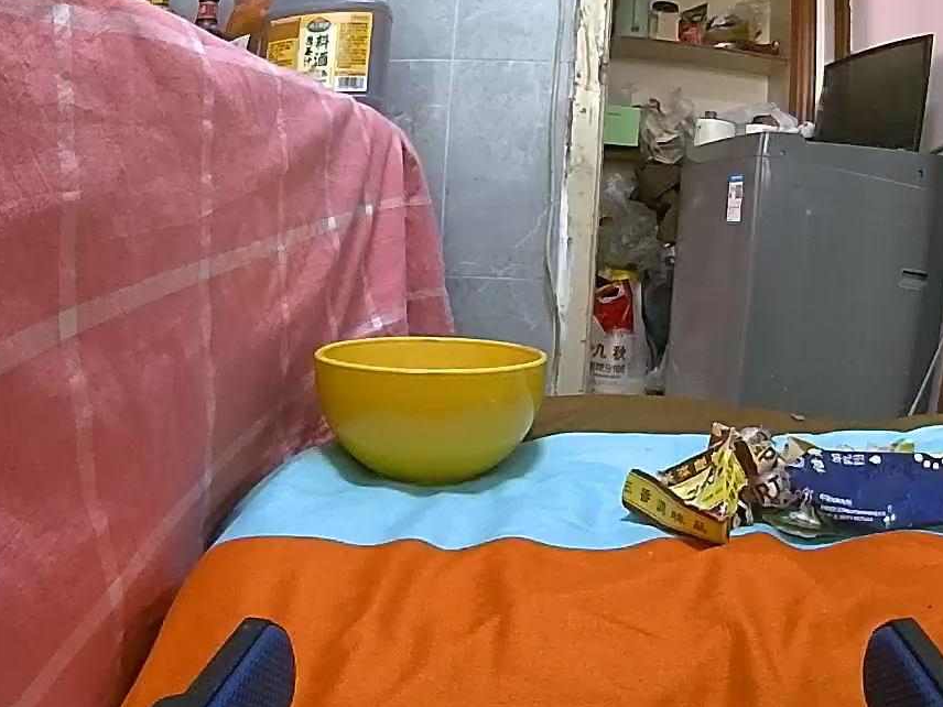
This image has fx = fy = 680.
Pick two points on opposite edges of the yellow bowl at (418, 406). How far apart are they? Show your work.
Actual span ~ 11.5 cm
Edge pixels: (323, 410), (535, 410)
Span in pixels = 535 - 323 = 212 px
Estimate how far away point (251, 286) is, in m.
0.32
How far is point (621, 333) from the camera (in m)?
1.75
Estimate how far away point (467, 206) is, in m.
0.83
